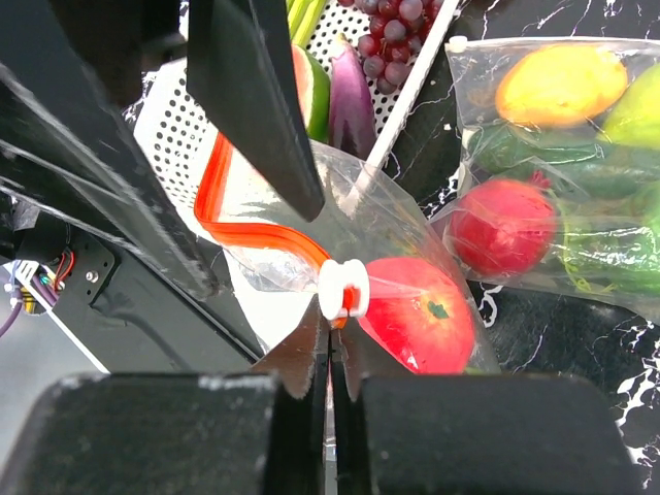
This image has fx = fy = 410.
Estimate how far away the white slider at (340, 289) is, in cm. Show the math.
Physical span ≈ 1.5 cm
Endpoints: (319, 290), (369, 288)
Span in the image = √((369 − 319)² + (290 − 288)²) = 50 px
Depth = focal length × physical span / span in the image = 410 × 1.5 / 50 = 12.3 cm
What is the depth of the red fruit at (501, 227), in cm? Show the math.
Physical span ≈ 7.1 cm
Endpoints: (449, 227), (556, 227)
Span in the image = 556 − 449 = 107 px
Depth = focal length × physical span / span in the image = 410 × 7.1 / 107 = 27.2 cm
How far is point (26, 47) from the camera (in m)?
0.084
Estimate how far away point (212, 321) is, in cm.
43.6
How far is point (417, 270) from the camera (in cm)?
20.0
